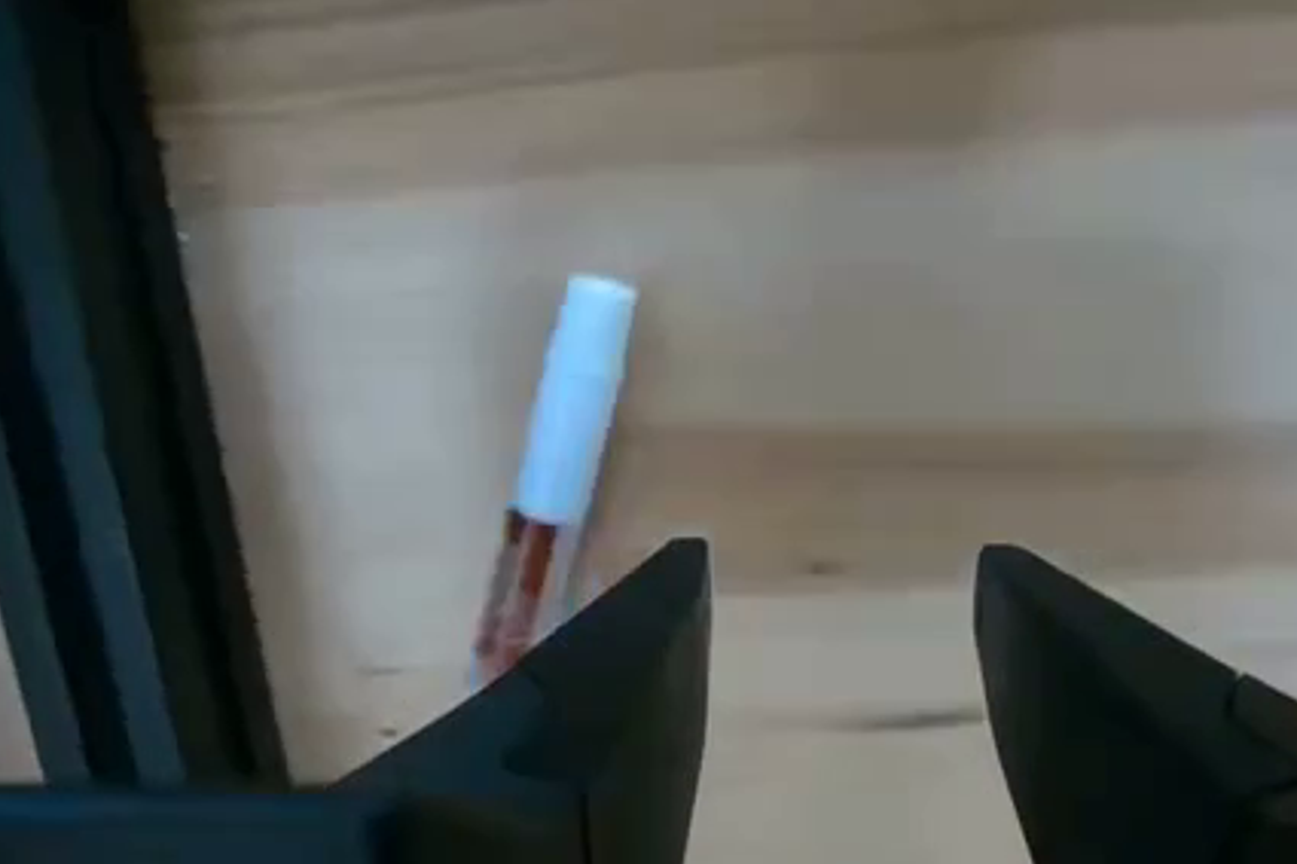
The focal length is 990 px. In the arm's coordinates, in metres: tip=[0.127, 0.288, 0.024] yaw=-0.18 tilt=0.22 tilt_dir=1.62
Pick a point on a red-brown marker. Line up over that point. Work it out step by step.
Red-brown marker: at (584, 370)
Where the gripper would land: (856, 555)
Gap right in the image ≈ -0.034 m
Gap up in the image ≈ 0.024 m
Image right, in the arm's axes = (cos(yaw), sin(yaw)) = (cos(-0.18), sin(-0.18)) = (0.984, -0.179)
Image up, in the arm's axes = (-sin(yaw), cos(yaw)) = (0.179, 0.984)
Move = gap right × image right + gap up × image up = -0.034 × (0.984, -0.179) + 0.024 × (0.179, 0.984) = (-0.029, 0.030) m
Target = tip + move = (0.127, 0.288) + (-0.029, 0.030) = (0.098, 0.318) m
Distance to move = √((-0.029)² + 0.030²) = 0.042 m
Lined up before the move (within 0.02 m)? 0.042 ≥ 0.02, so no
